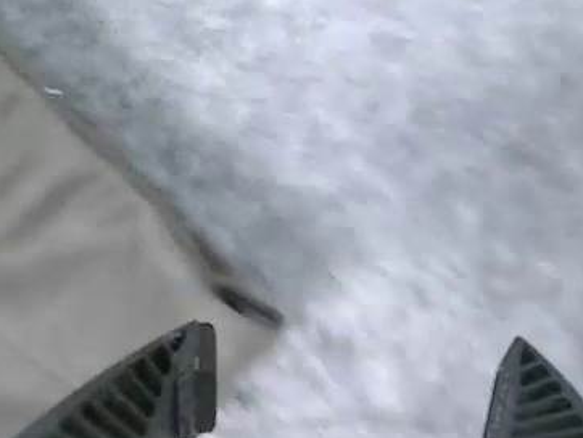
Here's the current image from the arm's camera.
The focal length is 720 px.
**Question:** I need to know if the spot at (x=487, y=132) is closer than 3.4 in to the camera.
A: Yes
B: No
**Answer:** B

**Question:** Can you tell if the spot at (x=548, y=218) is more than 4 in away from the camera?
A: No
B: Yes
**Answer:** B

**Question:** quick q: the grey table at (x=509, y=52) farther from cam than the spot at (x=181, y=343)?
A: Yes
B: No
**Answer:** A

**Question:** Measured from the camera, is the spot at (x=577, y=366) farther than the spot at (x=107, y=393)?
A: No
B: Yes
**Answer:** B

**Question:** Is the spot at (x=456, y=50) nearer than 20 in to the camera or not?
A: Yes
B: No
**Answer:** A

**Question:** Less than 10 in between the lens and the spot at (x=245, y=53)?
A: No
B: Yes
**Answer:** B

